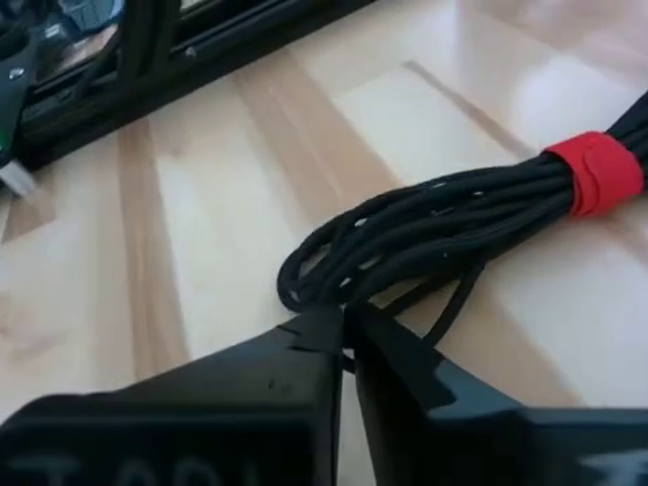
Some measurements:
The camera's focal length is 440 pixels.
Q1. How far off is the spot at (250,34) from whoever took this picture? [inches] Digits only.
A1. 9.7

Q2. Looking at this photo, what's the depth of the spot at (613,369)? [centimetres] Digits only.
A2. 10.2

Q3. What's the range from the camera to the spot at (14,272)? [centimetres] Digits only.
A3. 19.2

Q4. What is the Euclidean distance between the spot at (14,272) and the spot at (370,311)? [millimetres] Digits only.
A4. 178

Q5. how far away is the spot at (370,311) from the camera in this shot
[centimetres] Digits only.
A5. 9.9

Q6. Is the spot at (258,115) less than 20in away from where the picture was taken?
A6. Yes

